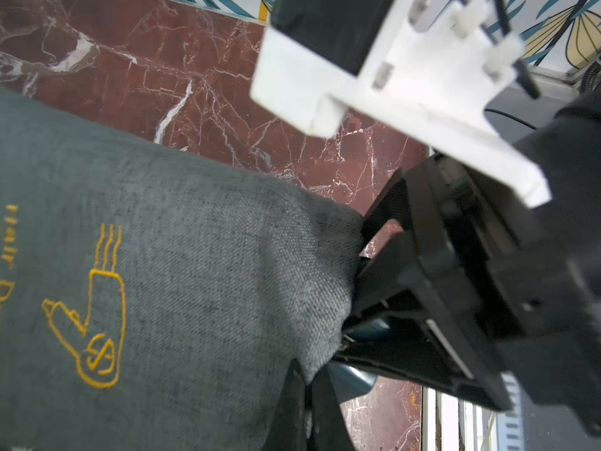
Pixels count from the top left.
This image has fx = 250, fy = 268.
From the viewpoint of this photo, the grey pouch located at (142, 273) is 0.117 meters away.
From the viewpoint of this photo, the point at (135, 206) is 0.119 meters away.
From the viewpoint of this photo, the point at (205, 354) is 0.106 meters away.
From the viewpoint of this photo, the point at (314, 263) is 0.094 meters away.
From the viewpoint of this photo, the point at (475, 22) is 0.064 meters away.
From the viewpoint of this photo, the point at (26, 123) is 0.137 meters away.
